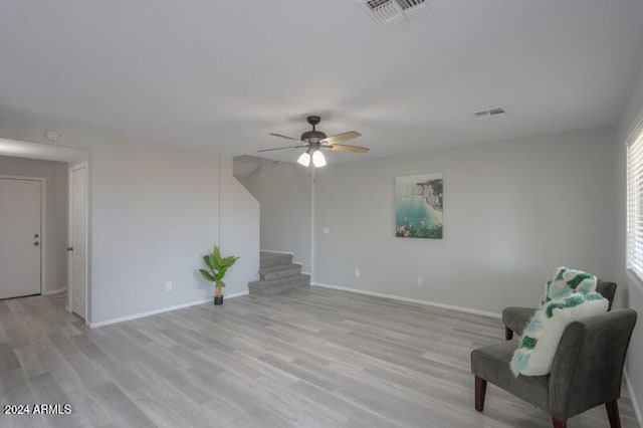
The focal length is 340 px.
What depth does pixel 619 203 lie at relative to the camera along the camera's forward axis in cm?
338

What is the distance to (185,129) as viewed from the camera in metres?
3.95

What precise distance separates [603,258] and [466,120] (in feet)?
7.44

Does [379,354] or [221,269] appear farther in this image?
[221,269]

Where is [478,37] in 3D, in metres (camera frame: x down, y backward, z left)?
(-1.01, -1.93, -0.90)

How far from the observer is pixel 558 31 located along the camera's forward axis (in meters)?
1.87

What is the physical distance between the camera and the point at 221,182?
562 cm

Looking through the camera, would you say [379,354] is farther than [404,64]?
Yes

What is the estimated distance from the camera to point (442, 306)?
5.04 meters

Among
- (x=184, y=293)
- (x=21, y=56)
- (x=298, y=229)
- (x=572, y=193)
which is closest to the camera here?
(x=21, y=56)

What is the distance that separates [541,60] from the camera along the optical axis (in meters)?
2.23

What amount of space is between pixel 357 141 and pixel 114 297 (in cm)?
381

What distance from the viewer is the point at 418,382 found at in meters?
2.79

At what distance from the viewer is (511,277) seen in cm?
446

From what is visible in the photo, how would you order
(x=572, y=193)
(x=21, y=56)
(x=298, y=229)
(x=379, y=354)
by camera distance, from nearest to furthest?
(x=21, y=56), (x=379, y=354), (x=572, y=193), (x=298, y=229)

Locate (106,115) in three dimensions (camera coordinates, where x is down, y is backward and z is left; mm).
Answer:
(-1003, -3412, 2174)

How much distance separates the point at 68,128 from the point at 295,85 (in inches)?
119

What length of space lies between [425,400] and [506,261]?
8.90 feet

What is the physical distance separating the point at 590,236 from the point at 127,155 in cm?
586

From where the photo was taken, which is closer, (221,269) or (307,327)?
(307,327)

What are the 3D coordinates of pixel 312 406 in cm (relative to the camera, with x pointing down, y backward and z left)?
(140, -244, 6)

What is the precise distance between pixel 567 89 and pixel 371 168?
3335 millimetres

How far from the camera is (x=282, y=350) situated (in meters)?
3.46
